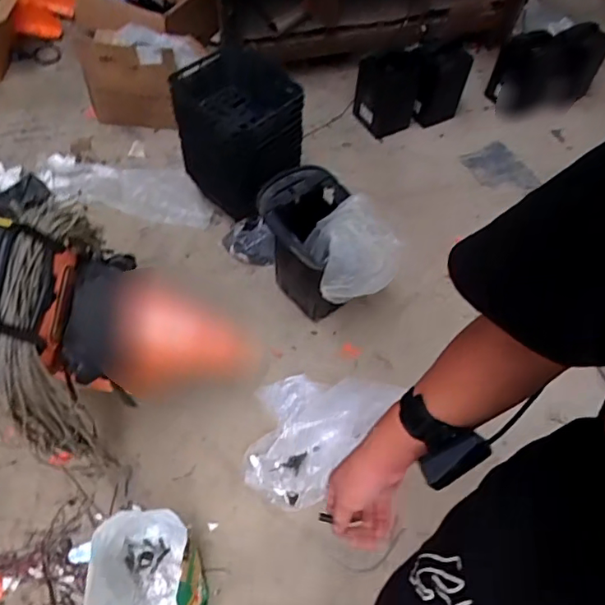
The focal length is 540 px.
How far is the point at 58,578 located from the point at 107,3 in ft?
7.431

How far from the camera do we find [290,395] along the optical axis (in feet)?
4.844

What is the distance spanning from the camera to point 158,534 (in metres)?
1.271

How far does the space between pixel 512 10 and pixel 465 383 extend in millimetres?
2533

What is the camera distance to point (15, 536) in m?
1.274

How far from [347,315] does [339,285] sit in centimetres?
28.2

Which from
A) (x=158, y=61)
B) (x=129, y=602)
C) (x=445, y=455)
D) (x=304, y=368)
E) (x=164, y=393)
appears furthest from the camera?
(x=158, y=61)

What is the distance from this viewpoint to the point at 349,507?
63.7 cm

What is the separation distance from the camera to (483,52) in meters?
2.323

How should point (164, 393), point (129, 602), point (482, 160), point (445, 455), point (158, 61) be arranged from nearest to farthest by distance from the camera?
point (445, 455), point (129, 602), point (164, 393), point (158, 61), point (482, 160)

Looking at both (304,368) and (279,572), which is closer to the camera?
(279,572)

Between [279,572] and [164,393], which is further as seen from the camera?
[164,393]

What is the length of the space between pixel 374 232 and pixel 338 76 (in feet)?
4.379

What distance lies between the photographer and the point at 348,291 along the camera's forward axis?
1.427m

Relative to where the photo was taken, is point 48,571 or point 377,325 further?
point 377,325

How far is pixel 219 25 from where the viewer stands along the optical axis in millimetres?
2348

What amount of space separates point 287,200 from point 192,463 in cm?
74.1

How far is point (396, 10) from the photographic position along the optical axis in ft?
7.996

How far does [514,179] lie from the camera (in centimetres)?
218.6

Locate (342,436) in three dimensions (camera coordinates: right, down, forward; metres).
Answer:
(0.104, 0.350, 1.417)

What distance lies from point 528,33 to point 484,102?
1.358 ft

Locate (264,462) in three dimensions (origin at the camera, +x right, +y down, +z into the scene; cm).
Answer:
(-9.8, 40.9, 139.1)

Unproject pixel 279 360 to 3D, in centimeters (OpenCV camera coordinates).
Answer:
(-6.5, 16.8, 157.1)
